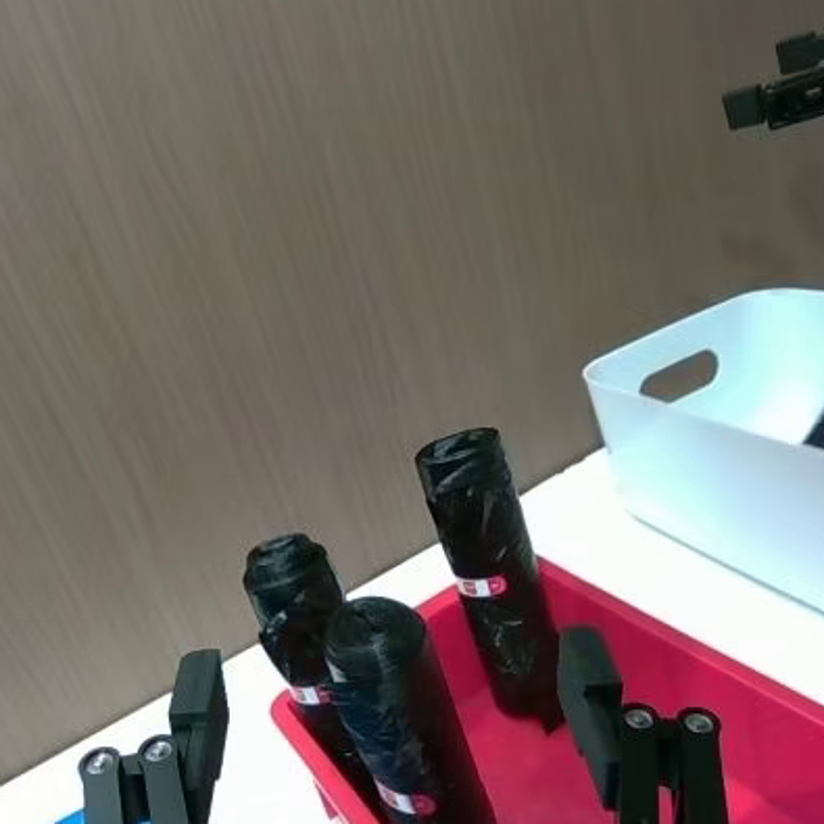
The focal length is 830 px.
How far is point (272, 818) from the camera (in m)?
0.453
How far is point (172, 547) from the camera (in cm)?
57.0
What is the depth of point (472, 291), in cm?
64.1
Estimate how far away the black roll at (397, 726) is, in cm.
31.1
